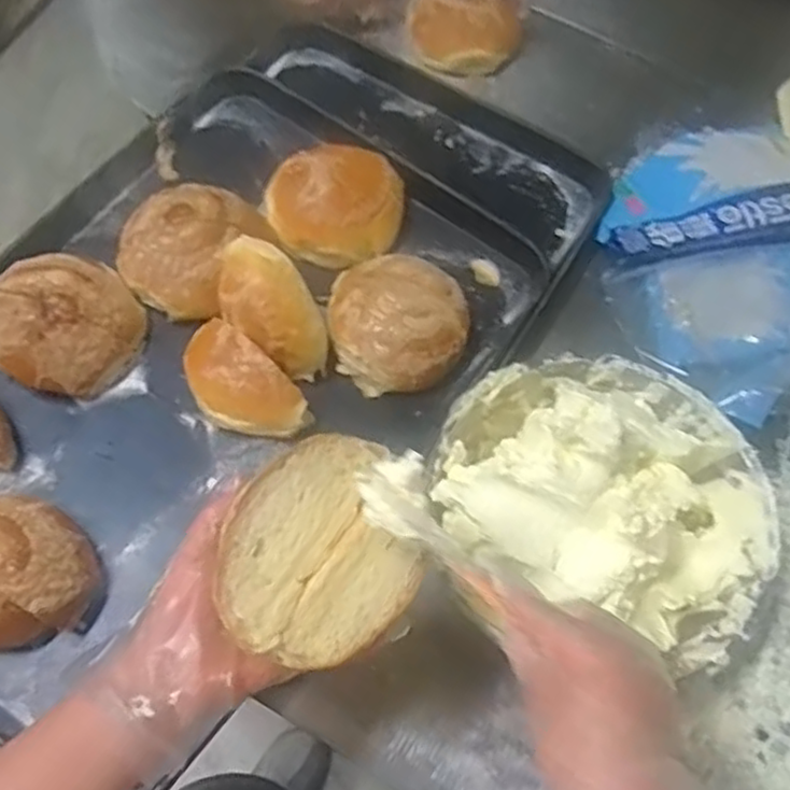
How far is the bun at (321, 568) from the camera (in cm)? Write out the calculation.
Edges: (321, 433), (321, 670)
True size ≈ 13.7 cm
Size in the image = 670 − 433 = 237 px
Focal length ≈ 750 px
Distance from the camera = focal length × true size / size in the image = 750 × 13.7 / 237 = 43.4 cm
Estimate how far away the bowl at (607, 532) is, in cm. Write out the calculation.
Edges: (456, 402), (770, 581)
True size ≈ 28.0 cm
Size in the image = √((770 − 456)² + (581 − 402)²) = 361 px
Distance from the camera = focal length × true size / size in the image = 750 × 28.0 / 361 = 58.2 cm
